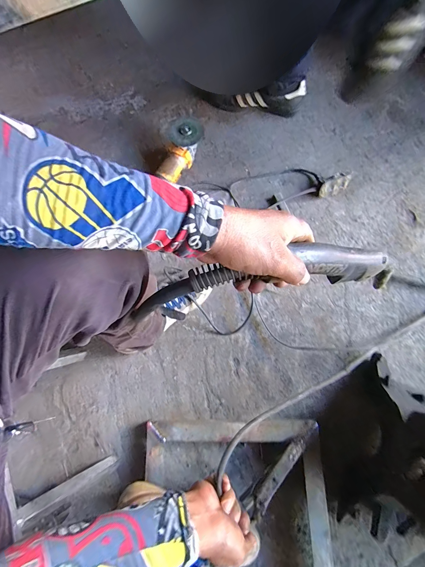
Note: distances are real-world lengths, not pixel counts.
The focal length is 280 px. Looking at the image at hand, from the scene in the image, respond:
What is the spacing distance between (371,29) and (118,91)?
78.3cm

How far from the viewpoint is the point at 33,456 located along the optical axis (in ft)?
2.076

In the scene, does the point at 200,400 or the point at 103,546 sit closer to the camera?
the point at 103,546

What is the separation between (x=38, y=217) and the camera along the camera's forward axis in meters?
0.188

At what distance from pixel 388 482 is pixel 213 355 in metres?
0.420

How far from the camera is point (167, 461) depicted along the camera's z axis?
633 mm

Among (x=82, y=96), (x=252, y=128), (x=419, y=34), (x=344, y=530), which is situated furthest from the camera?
(x=82, y=96)

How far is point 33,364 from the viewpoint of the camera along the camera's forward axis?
0.313m

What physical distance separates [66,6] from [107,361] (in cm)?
137.5

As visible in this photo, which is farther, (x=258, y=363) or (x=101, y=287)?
(x=258, y=363)

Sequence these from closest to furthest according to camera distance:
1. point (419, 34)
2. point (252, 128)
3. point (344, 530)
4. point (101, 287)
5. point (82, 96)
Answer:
1. point (101, 287)
2. point (419, 34)
3. point (344, 530)
4. point (252, 128)
5. point (82, 96)

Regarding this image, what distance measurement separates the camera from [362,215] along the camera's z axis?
0.801 metres

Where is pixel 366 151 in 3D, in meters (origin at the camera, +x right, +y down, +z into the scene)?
(0.474, -0.406, 0.863)

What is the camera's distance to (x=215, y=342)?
705 millimetres

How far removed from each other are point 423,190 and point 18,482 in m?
1.272

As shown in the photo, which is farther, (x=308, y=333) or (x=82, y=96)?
(x=82, y=96)

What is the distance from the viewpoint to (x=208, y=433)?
1.985 feet

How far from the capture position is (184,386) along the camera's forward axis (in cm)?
67.5

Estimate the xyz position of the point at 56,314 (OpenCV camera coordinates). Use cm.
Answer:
(-14.2, 2.8, 25.6)

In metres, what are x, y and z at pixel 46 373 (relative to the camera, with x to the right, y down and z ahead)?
(-0.405, 0.220, 0.688)

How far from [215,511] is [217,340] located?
37.8cm

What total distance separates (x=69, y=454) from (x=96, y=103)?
3.417 feet

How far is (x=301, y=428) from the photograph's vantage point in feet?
1.954
